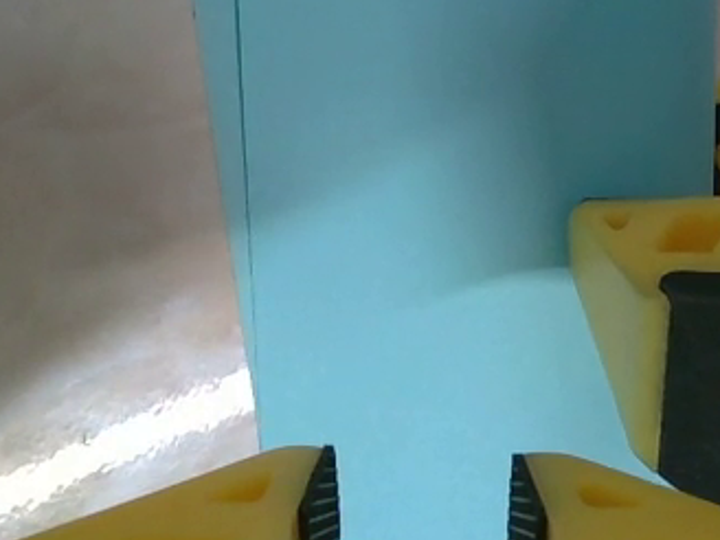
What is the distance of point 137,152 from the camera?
0.108 m

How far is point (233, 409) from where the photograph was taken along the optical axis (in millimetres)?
127

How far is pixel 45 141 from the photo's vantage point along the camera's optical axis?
10.1cm

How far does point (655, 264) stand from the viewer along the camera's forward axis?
0.119 metres

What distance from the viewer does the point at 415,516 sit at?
15.6cm

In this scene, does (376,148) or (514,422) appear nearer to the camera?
(376,148)

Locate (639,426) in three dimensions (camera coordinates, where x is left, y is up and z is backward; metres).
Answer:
(-0.041, -0.023, -0.128)

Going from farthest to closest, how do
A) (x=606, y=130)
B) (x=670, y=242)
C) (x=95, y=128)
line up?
(x=606, y=130)
(x=670, y=242)
(x=95, y=128)

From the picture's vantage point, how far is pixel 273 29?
0.375 feet

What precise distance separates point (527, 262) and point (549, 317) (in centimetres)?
1.3

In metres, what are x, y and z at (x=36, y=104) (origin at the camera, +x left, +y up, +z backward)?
(0.037, 0.019, -0.099)

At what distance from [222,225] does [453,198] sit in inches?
1.61

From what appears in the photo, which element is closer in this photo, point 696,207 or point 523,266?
point 696,207

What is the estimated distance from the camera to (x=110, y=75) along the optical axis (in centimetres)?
10.3

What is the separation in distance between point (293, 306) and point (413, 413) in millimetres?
34

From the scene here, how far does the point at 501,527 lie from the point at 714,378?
2.81 inches

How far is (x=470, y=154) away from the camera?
14.0cm

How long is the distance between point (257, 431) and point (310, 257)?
1.04 inches

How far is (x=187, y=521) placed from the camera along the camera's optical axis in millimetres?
77

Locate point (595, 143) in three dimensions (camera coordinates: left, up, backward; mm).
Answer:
(-42, 22, -150)

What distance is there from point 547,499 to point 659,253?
54 mm

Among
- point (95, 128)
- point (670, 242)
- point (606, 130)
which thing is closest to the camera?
point (95, 128)

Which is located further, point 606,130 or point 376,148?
point 606,130
